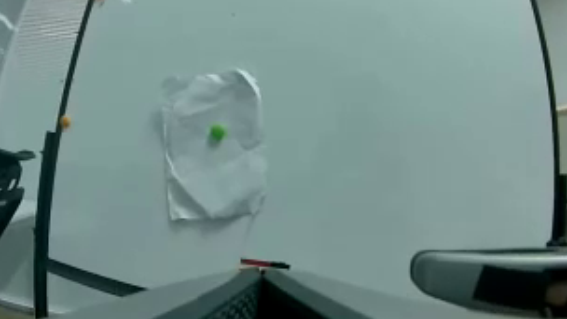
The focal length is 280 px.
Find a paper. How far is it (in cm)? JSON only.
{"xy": [213, 174], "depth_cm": 54.4}
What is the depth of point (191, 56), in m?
0.59
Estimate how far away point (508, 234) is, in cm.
45.2
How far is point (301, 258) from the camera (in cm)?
50.2
